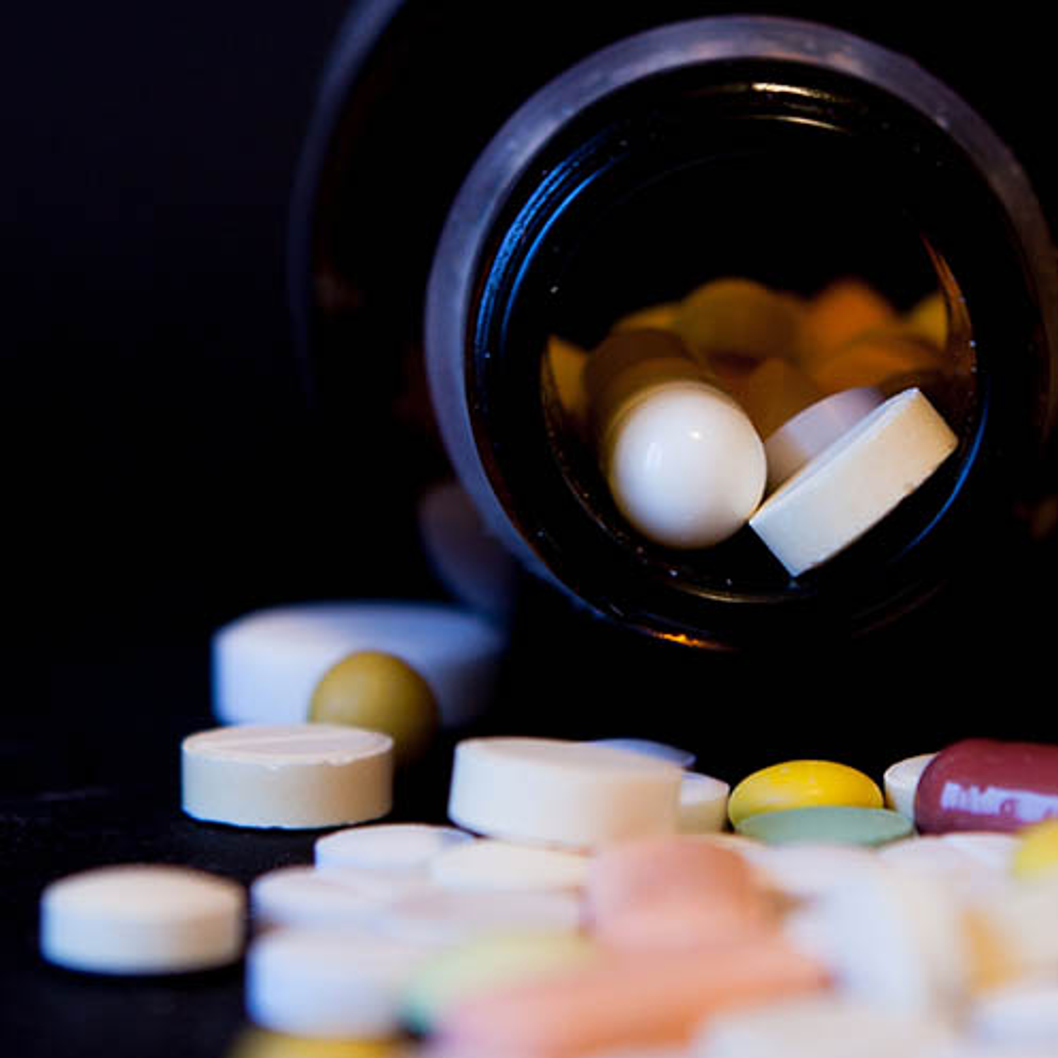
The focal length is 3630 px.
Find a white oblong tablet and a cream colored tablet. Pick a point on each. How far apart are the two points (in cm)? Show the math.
White oblong tablet: at (339, 631), depth: about 22.2 cm
Cream colored tablet: at (560, 790), depth: about 18.2 cm
Gap in the image plane: about 2.0 cm
Depth gap = 22.2 - 18.2 = 4.0 cm
Straight-line distance = sqrt(gap in the image plane^2 + depth gap^2) = sqrt(2.0^2 + 4.0^2) = 4.5 cm
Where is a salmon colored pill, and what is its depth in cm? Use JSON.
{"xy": [626, 1003], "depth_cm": 15.8}
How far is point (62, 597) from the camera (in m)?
0.252
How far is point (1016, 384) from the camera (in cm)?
19.7
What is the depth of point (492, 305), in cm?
19.2
